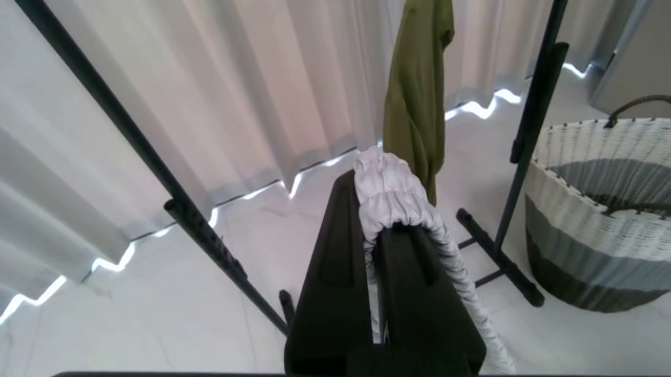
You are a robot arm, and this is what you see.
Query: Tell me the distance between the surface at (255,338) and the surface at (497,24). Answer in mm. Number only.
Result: 1492
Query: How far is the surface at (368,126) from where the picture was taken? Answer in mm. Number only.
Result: 1463
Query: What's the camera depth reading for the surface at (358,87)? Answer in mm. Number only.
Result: 1365
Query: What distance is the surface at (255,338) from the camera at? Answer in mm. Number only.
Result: 1125
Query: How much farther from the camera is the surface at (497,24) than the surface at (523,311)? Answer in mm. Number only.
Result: 320
